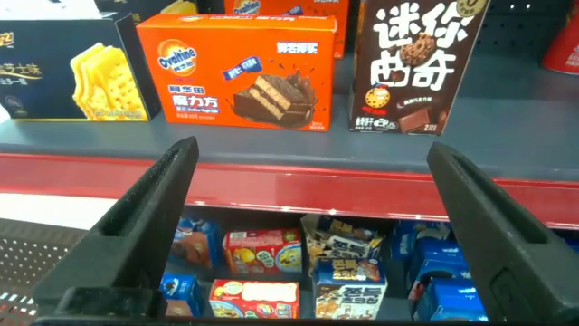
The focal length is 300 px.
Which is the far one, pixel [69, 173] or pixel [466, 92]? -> Pixel [466, 92].
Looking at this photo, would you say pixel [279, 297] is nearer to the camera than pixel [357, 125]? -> No.
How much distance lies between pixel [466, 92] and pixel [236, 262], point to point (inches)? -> About 20.0 in.
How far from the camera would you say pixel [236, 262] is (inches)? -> About 24.6 in.
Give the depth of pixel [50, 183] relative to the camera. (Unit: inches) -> About 11.6 in.
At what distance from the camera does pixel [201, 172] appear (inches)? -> About 10.8 in.
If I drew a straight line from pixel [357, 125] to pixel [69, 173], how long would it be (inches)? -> About 11.4 in.
